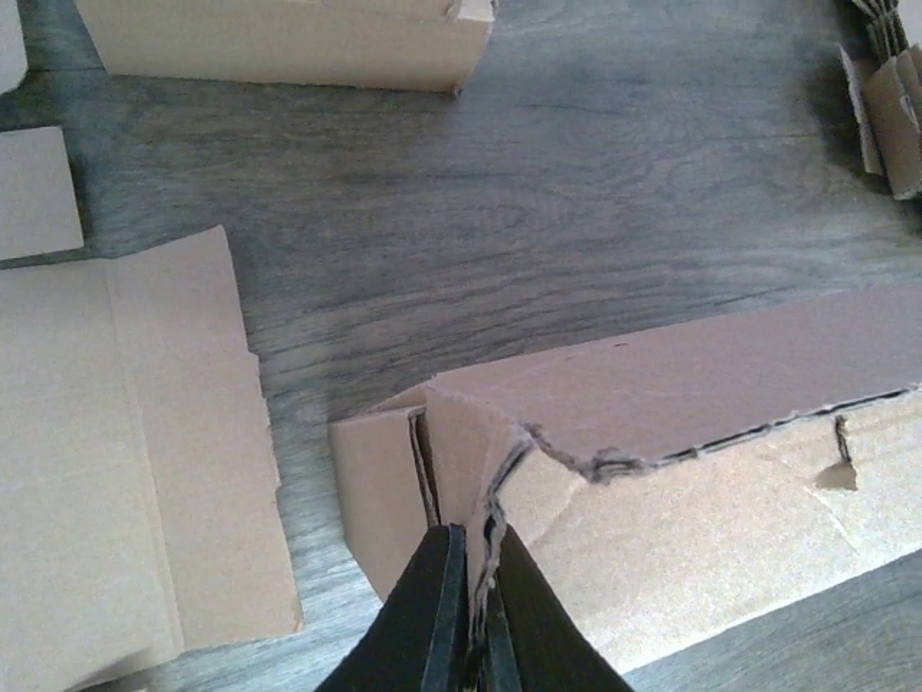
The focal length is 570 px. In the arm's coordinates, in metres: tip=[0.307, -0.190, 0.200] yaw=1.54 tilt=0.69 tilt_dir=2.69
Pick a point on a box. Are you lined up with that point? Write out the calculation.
Box: at (389, 43)
Spot straight below the gripper: (408, 525)
Offset right in the image ≈ 0.009 m, ignoring height (the point only appears left of the landing spot because of the viewpoint)
Offset up in the image ≈ 0.216 m
Image right, in the arm's axes = (cos(yaw), sin(yaw)) = (cos(1.54), sin(1.54)) = (0.031, 1.000)
Image up, in the arm's axes = (-sin(yaw), cos(yaw)) = (-1.000, 0.031)
Move = offset right · image right + offset up · image up = 0.009 · (0.031, 1.000) + 0.216 · (-1.000, 0.031) = (-0.216, 0.016) m
New position = tip + move = (0.307, -0.190) + (-0.216, 0.016) = (0.091, -0.174) m
Distance to move = √((-0.216)² + 0.016²) = 0.217 m
Lined up (within 0.02 m)? 0.217 ≥ 0.02, so no
